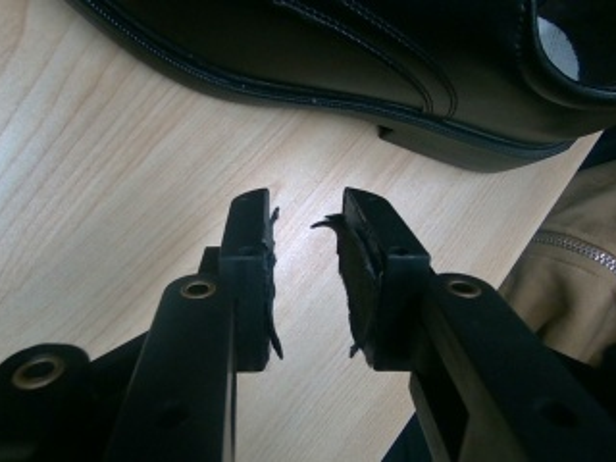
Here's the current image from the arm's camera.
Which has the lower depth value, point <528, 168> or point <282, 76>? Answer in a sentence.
I'd say point <282, 76>.

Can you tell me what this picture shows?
A black two-fingered gripper with ragged pads is poised above a light wood-grain surface, with a dark shoe beyond it and some brown fabric with a zipper off to the right.

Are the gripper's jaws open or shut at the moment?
They are open.

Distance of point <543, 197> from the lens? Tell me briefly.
0.241 metres.

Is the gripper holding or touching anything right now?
No, there is nothing between its fingers.

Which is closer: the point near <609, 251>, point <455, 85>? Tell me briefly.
point <455, 85>

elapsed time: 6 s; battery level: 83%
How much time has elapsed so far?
6 seconds have elapsed.

